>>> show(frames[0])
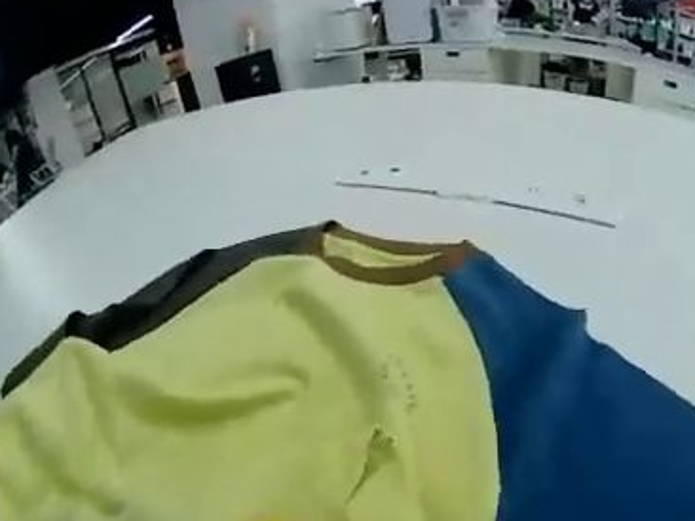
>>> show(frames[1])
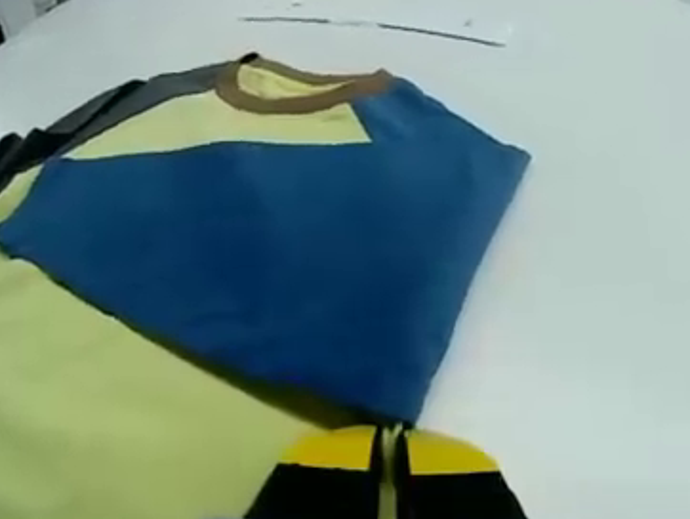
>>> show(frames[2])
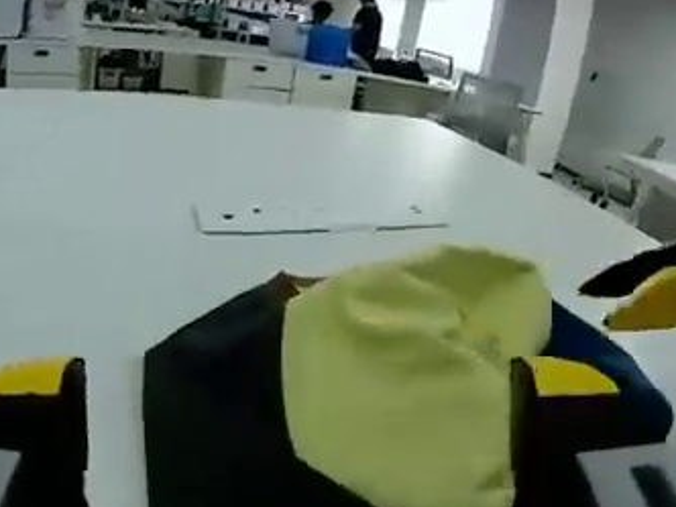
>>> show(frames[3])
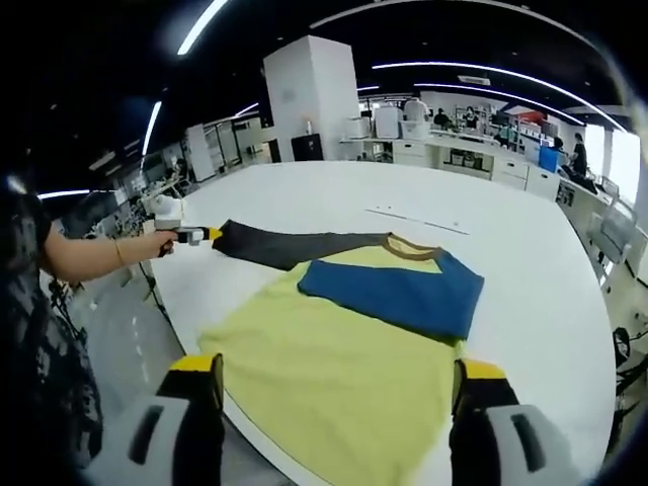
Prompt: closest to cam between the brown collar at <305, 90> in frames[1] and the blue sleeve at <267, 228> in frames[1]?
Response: the blue sleeve

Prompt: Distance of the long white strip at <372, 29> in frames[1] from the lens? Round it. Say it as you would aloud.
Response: thirty-two centimetres

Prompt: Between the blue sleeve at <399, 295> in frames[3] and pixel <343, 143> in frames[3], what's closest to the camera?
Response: the blue sleeve at <399, 295> in frames[3]

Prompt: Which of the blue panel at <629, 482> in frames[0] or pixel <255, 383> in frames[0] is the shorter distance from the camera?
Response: the blue panel at <629, 482> in frames[0]

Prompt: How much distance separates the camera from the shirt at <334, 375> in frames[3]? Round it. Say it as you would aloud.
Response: twenty-four centimetres

